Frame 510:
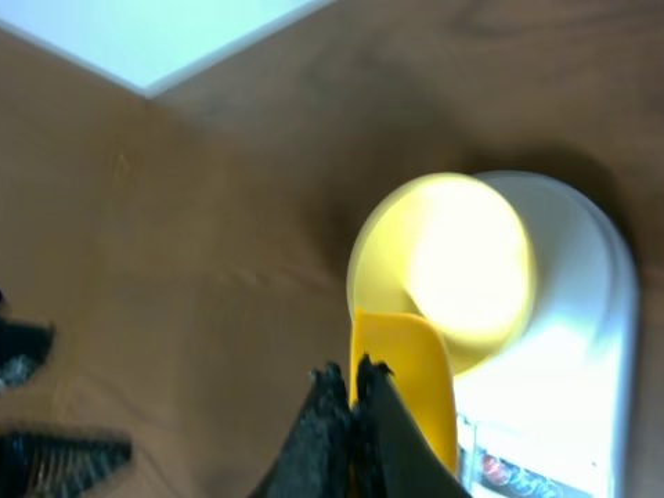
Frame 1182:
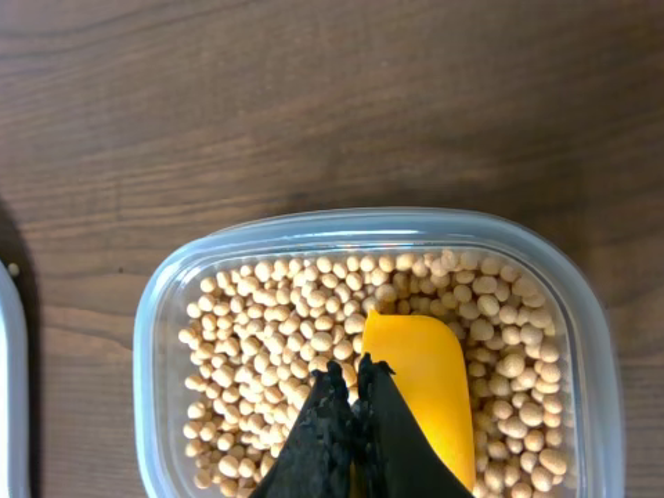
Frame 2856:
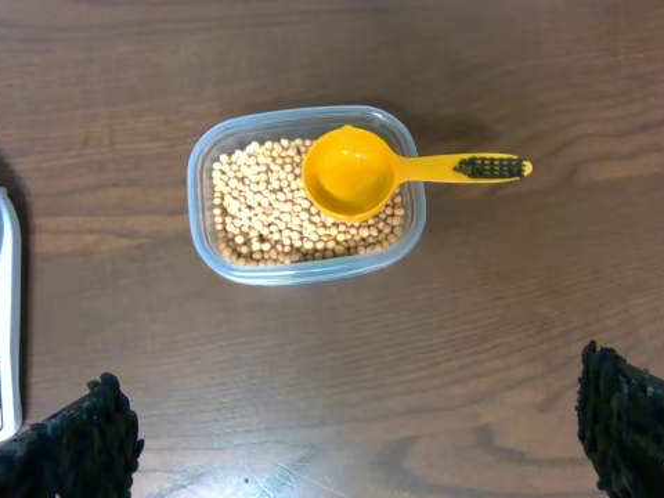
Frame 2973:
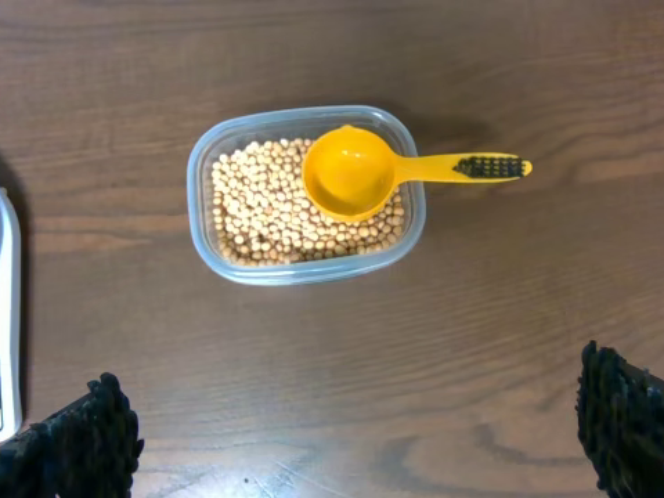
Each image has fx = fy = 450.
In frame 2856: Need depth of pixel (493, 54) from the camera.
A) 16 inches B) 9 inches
A)
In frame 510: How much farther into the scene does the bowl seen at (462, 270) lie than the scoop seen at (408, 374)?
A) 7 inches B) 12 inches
A)
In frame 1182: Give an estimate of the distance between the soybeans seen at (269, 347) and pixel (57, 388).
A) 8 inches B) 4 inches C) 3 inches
A)
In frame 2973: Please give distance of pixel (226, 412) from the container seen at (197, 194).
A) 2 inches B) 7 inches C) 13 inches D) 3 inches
B)
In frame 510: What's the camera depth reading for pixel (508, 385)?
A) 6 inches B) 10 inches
B)
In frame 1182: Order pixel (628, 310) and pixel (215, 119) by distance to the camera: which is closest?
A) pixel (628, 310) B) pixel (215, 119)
A)
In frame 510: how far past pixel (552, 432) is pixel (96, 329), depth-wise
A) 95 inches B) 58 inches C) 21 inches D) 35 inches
C)
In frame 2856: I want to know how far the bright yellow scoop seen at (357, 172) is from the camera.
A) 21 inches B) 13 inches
B)
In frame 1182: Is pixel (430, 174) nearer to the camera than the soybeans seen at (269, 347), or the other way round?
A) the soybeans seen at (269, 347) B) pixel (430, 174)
A)
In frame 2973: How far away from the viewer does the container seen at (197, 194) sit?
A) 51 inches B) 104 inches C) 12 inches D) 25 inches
C)
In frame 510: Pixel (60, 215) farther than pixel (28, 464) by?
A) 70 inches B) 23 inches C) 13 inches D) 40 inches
B)
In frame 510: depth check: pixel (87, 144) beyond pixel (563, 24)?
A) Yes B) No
A)
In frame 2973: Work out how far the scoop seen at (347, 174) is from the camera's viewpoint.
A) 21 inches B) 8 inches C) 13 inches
C)
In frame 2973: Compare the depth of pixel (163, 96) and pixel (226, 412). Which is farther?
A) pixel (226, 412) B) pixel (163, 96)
B)
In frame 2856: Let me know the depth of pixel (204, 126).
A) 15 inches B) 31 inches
A)
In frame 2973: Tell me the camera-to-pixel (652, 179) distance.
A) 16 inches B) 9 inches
A)
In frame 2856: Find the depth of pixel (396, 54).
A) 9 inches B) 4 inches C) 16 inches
C)
